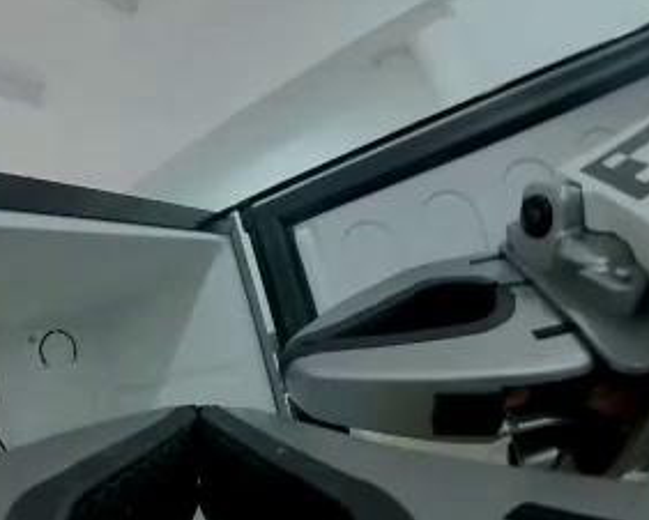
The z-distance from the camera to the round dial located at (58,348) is 0.9 ft.
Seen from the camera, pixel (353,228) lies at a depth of 0.9 ft.
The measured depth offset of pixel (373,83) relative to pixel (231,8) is 2.6 ft.
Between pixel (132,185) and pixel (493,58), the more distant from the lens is pixel (132,185).
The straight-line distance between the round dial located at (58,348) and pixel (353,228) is 1.0 ft.
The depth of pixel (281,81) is 7.5 ft.
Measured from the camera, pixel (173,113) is 8.3 ft away.
